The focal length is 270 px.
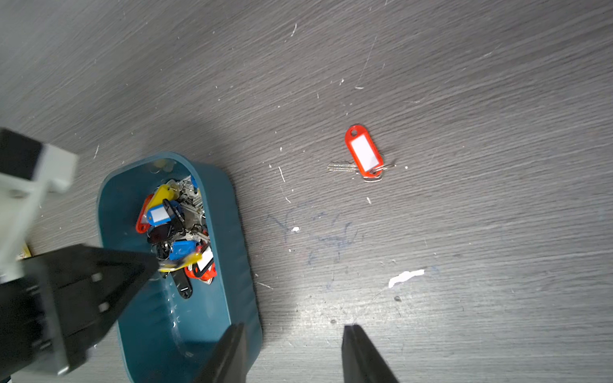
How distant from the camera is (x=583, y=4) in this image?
186 mm

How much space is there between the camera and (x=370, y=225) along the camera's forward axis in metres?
0.255

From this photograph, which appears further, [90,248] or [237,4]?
[237,4]

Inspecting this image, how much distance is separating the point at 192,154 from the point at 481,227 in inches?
12.54

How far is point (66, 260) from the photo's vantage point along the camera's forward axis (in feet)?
0.541

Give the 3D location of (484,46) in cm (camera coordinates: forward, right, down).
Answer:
(20.9, 14.0, -10.6)

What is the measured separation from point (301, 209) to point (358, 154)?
0.081 m

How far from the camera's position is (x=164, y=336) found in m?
0.343

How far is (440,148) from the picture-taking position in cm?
22.7

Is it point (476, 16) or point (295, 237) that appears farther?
point (295, 237)

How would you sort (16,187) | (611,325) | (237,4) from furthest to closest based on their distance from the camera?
(237,4)
(611,325)
(16,187)

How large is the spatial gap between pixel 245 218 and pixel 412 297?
19.0 centimetres

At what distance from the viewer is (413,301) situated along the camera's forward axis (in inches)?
9.68

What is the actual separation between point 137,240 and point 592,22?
1.512 ft

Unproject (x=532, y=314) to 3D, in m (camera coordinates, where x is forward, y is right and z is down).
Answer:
(0.212, 0.175, 0.089)

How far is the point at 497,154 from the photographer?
0.696 ft

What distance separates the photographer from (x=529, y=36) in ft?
0.651

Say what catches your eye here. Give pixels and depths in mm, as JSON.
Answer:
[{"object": "red tag", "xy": [362, 154], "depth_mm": 245}]
